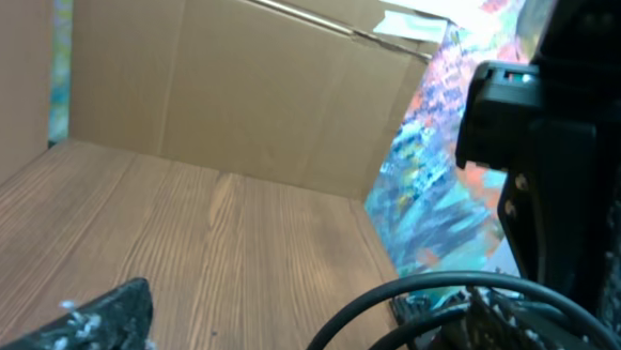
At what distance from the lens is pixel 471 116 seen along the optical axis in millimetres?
149

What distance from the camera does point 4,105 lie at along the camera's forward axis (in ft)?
1.971

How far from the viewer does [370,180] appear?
40.55 inches

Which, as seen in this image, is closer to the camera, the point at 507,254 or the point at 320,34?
the point at 507,254

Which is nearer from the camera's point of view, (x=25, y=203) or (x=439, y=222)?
(x=25, y=203)

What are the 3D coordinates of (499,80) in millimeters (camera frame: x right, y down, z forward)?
(79, -39, 144)

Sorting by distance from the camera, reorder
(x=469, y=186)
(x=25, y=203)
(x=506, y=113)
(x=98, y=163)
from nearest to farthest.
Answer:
(x=506, y=113)
(x=25, y=203)
(x=98, y=163)
(x=469, y=186)

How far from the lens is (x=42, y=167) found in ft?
2.370

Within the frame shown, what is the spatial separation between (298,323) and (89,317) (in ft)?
1.800

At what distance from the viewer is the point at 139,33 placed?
2.510ft

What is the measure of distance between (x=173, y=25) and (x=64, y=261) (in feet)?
1.717

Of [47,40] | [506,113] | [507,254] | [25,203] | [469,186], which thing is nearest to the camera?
[506,113]

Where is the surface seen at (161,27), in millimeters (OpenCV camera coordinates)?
(-327, -325, 765)

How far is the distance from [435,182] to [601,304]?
1.014m

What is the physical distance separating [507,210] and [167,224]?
655 millimetres

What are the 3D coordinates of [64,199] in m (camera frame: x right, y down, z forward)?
(-0.465, 0.047, 0.657)

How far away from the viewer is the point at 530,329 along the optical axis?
0.069m

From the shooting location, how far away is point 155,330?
0.485 meters

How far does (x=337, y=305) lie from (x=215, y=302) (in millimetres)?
219

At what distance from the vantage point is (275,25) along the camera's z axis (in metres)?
0.795

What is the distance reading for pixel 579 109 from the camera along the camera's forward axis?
4.94 inches

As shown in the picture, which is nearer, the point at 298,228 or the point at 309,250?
the point at 309,250

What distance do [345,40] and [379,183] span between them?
435 millimetres
